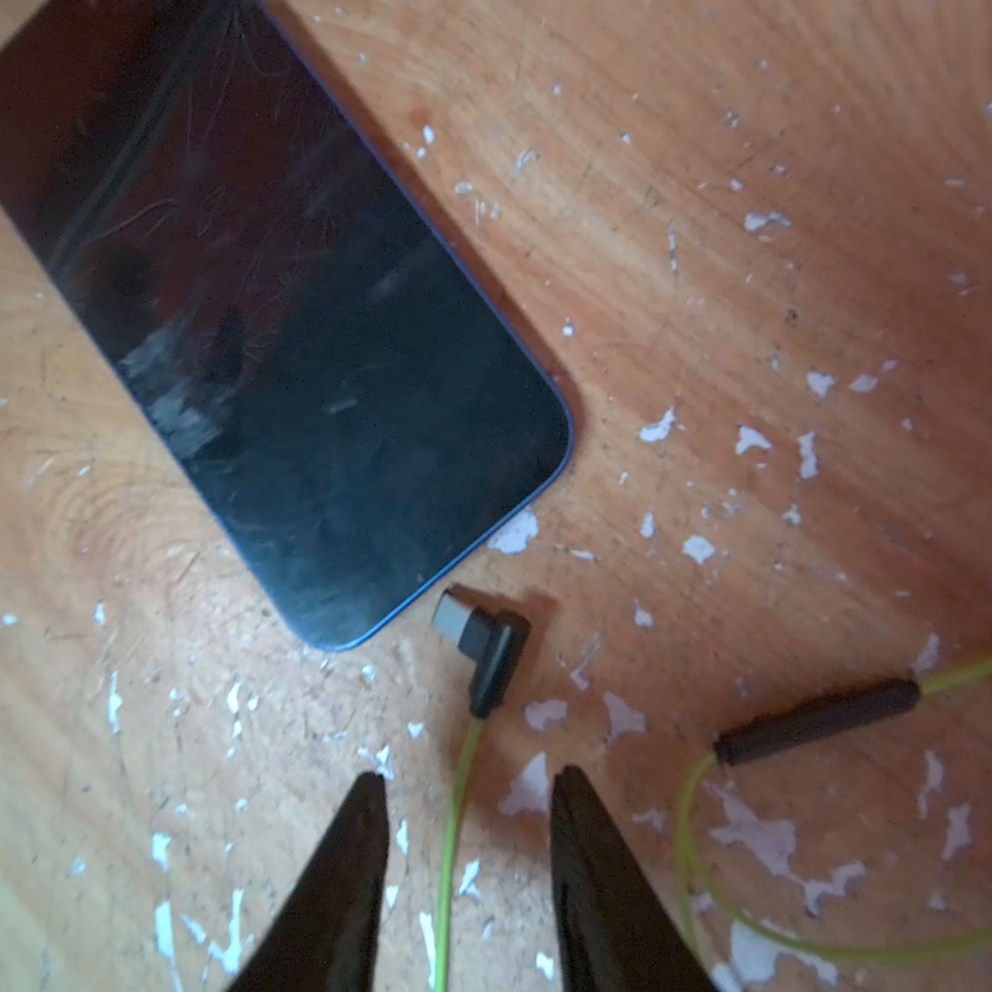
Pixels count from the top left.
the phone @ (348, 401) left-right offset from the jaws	Left 3 centimetres
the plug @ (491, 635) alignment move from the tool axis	Right 0 centimetres and up 1 centimetre
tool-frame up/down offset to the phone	Up 5 centimetres
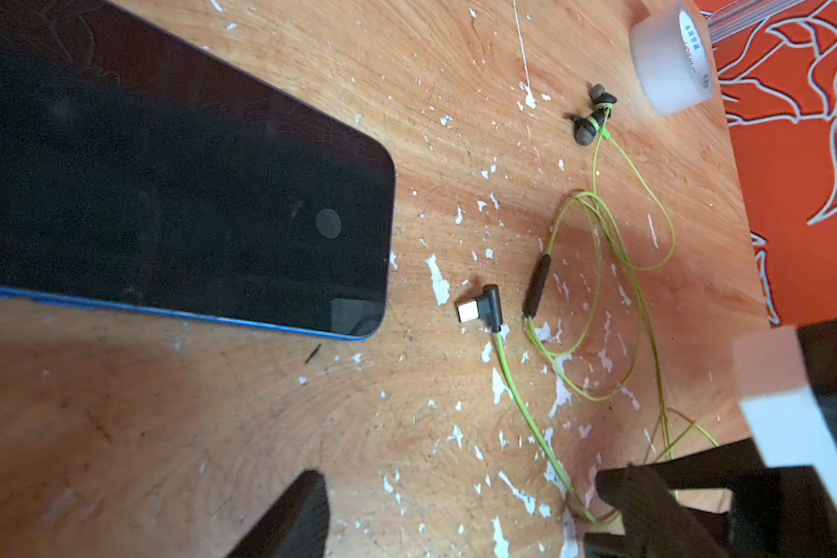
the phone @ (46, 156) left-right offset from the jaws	Left 10 centimetres
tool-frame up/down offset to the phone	Up 6 centimetres
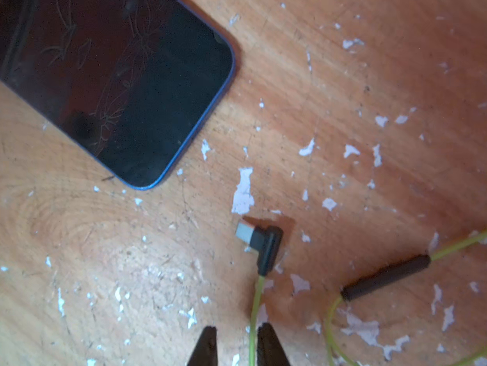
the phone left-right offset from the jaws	Left 5 centimetres
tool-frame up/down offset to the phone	Up 8 centimetres
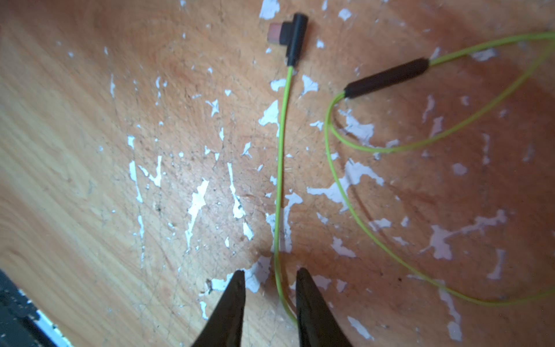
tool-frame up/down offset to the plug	Up 10 centimetres
